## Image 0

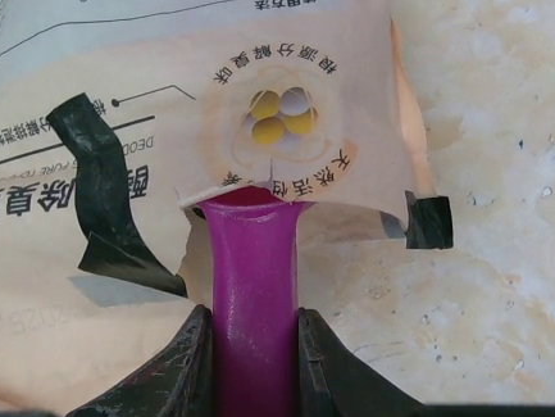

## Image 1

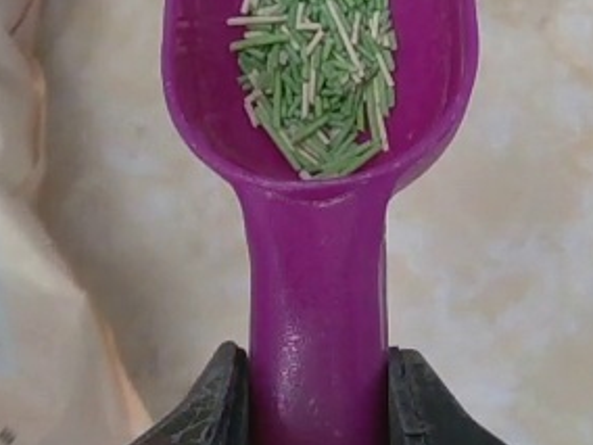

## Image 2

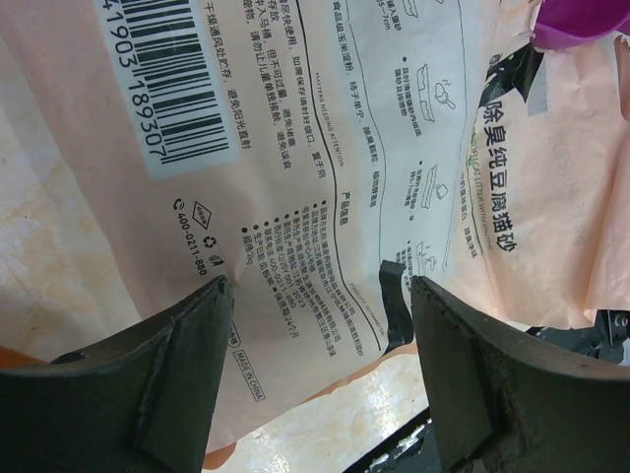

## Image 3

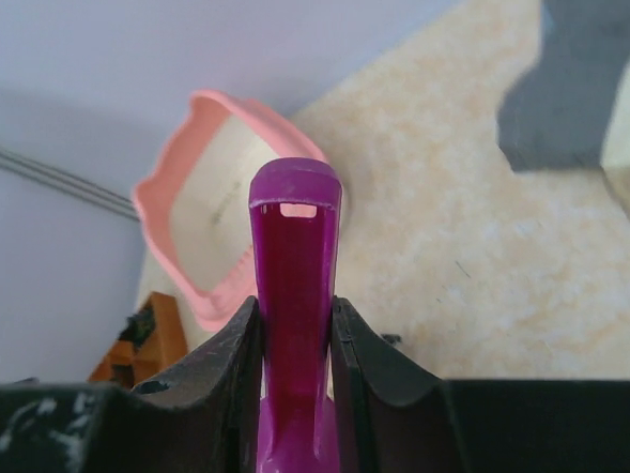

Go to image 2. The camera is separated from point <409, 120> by 16.4 cm.
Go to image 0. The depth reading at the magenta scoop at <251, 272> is 12.9 cm.
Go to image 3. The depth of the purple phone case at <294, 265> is 11.4 cm.
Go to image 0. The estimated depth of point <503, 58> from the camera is 23.9 cm.
